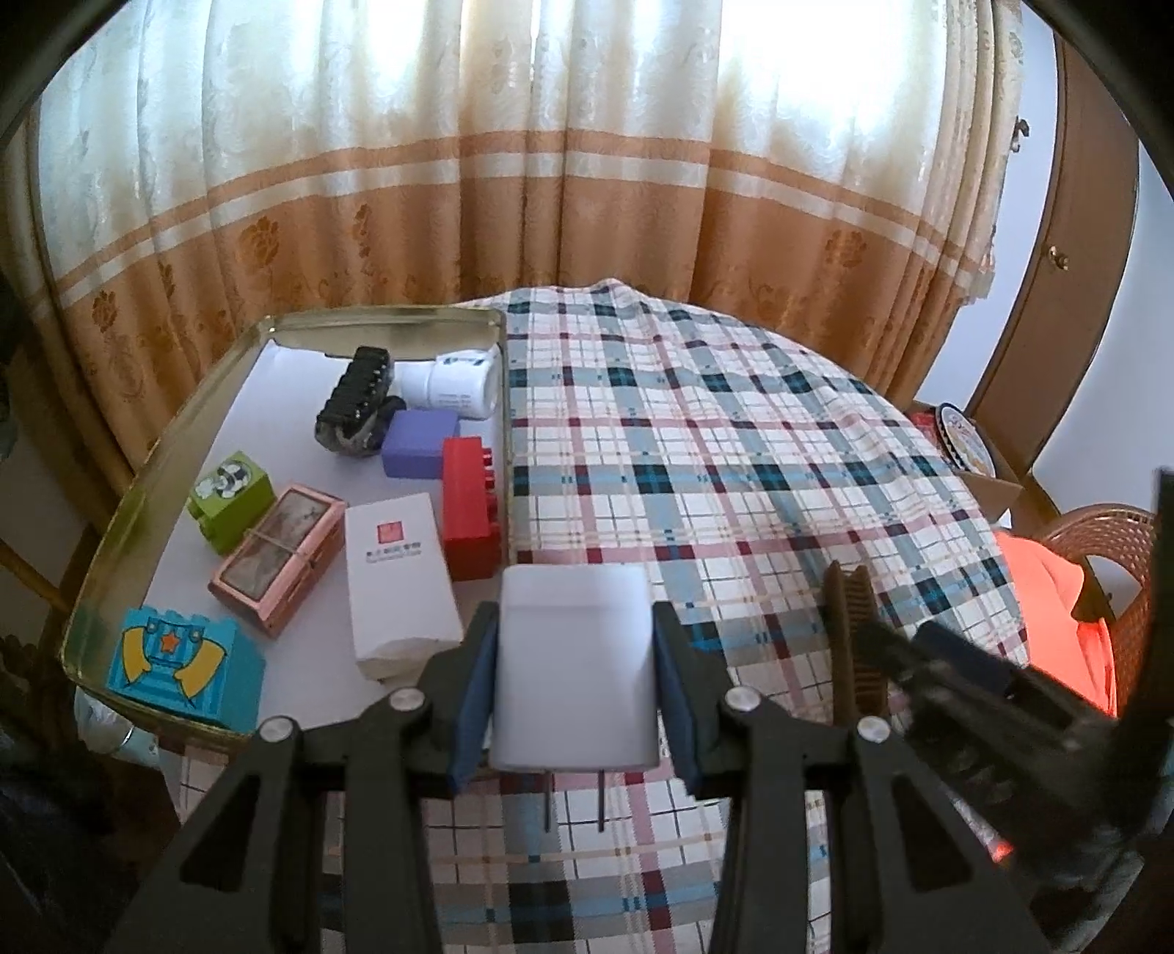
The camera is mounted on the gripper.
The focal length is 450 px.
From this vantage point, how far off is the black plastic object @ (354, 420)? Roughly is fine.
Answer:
The black plastic object @ (354, 420) is at a depth of 21 centimeters.
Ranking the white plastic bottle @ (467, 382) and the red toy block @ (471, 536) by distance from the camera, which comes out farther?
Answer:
Out of the white plastic bottle @ (467, 382) and the red toy block @ (471, 536), the one further from the camera is the white plastic bottle.
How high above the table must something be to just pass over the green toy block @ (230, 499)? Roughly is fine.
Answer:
Measured up from the table, the highest point of the green toy block @ (230, 499) is at 6 centimeters.
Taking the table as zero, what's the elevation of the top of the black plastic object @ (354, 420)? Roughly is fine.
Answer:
The top of the black plastic object @ (354, 420) is 6 centimeters above the table.
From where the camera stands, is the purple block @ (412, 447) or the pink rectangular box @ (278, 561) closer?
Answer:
Weighing the purple block @ (412, 447) against the pink rectangular box @ (278, 561) for camera distance, the nearer is the pink rectangular box.
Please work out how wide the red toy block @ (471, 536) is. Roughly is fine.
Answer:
The width across the red toy block @ (471, 536) works out to 2 centimeters.
